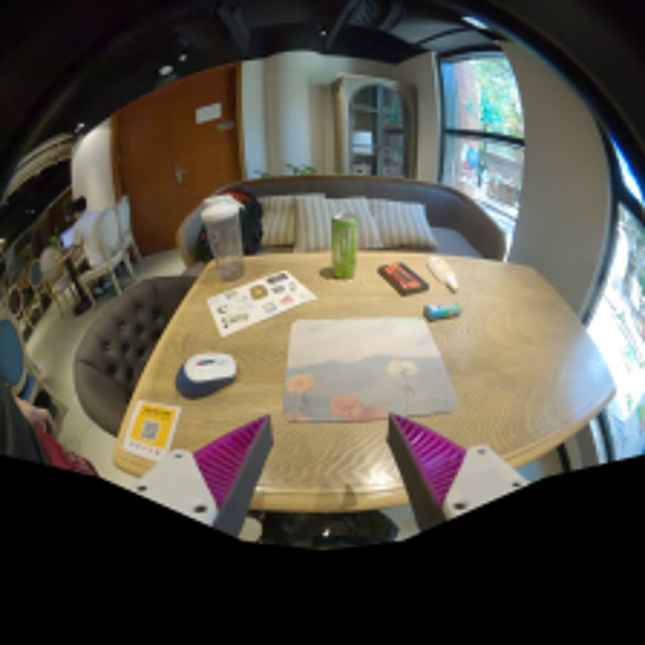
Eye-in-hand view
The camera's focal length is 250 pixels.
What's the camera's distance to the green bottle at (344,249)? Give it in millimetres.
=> 554 mm
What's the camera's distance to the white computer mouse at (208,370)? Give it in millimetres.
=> 356 mm
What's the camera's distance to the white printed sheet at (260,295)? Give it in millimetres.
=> 561 mm
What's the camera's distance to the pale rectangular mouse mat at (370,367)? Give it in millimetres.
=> 394 mm
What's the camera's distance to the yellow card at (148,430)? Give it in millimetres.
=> 295 mm
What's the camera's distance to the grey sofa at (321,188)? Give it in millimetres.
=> 1458 mm
